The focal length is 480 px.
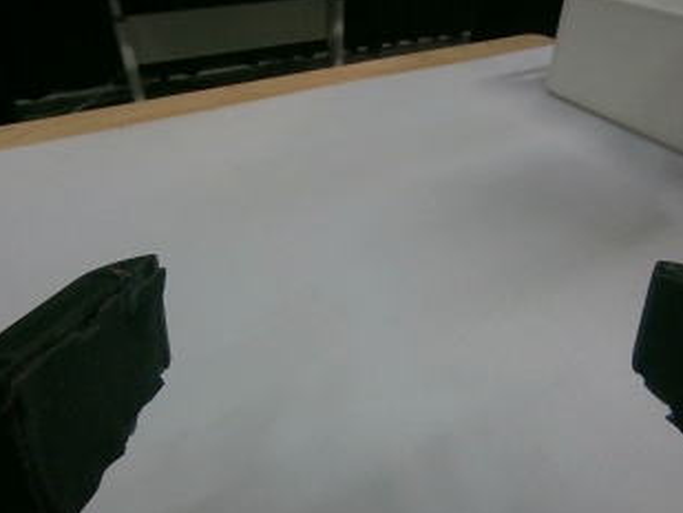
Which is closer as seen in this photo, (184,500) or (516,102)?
(184,500)

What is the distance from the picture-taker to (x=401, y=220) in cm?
30.2

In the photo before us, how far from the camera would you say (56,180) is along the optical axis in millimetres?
333

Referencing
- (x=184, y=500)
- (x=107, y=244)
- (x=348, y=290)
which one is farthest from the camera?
(x=107, y=244)

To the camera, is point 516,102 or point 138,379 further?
point 516,102

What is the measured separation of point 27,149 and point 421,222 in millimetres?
301

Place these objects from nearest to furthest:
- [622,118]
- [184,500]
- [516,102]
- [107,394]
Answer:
[107,394]
[184,500]
[622,118]
[516,102]

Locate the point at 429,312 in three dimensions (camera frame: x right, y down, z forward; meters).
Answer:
(0.045, 0.028, 0.241)

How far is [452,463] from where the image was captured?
0.595ft

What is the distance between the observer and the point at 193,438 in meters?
0.19

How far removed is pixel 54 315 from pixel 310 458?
13.6 cm

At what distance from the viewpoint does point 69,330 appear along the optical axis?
0.07 m

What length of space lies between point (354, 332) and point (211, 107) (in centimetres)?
33.4

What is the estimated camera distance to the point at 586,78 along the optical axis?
42.1 centimetres

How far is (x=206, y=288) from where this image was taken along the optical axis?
25.3 centimetres

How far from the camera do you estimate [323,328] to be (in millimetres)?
233

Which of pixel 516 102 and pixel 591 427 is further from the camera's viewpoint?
pixel 516 102

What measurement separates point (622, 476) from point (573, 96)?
1.206ft

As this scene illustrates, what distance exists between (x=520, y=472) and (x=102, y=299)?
0.17 m

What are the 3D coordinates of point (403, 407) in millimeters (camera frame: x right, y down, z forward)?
(26, 63, 199)

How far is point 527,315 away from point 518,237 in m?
0.07

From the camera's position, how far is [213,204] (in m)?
0.31

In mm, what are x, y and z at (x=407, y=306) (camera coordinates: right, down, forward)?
(34, 25, 245)
